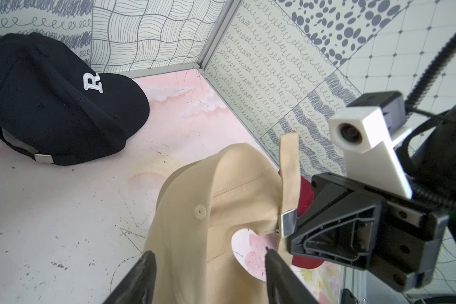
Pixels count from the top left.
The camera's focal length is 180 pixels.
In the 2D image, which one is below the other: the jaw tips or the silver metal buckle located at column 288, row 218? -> the jaw tips
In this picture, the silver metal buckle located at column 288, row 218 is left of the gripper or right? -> right
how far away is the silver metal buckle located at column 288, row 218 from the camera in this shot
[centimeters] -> 14.8 cm
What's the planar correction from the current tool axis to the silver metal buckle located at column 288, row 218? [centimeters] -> right 6.4 cm, down 2.0 cm
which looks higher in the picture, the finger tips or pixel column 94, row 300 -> the finger tips
